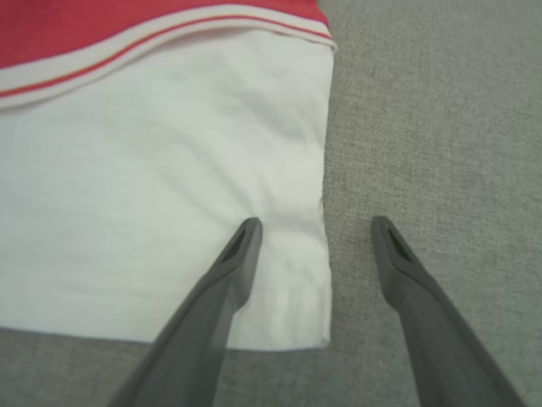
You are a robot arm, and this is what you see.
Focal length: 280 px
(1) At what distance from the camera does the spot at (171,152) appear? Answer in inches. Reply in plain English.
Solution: Looks like 4 inches.
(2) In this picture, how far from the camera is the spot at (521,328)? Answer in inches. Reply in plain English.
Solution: It's roughly 3 inches from the lens.
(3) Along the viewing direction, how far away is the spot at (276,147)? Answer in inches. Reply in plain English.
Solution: It's about 4 inches away.
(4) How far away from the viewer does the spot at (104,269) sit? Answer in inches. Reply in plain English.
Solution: It's roughly 4 inches from the lens.
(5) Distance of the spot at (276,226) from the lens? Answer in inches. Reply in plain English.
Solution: The spot at (276,226) sits about 4 inches away.
